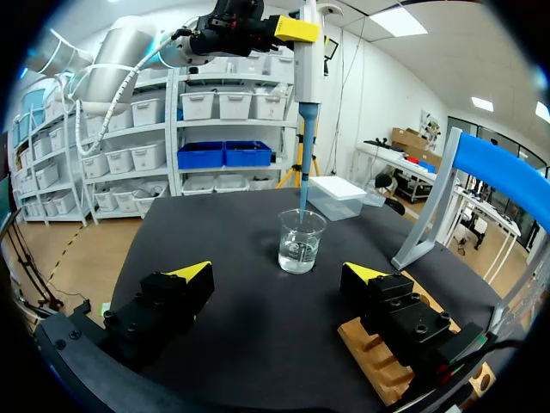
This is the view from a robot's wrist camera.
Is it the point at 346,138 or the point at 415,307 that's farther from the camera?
The point at 346,138.

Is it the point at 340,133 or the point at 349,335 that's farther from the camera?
The point at 340,133.

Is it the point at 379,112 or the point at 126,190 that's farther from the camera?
The point at 379,112.

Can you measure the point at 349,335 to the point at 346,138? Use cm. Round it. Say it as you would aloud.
Two hundred seventy centimetres.

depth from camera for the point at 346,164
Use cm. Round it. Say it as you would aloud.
Two hundred sixty-four centimetres.

